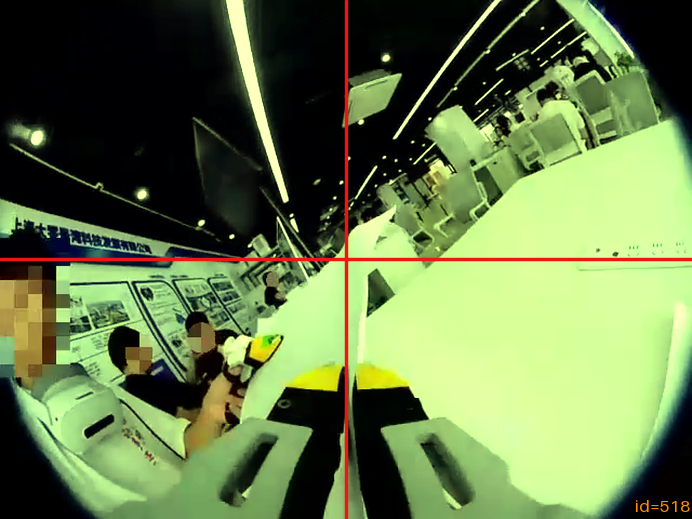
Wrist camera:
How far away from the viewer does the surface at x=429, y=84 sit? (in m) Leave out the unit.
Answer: 3.18
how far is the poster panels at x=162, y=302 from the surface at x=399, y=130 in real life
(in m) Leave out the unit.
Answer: 5.66
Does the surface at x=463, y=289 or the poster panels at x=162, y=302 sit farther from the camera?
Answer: poster panels at x=162, y=302
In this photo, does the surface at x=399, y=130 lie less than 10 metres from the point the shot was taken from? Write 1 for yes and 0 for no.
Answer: 1
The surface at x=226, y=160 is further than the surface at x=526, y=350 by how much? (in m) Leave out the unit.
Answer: 0.47
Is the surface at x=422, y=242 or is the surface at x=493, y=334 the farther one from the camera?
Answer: surface at x=422, y=242
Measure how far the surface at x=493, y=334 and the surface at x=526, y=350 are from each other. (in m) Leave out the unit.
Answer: 0.06
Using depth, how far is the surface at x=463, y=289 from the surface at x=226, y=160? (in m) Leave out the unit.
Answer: 0.78
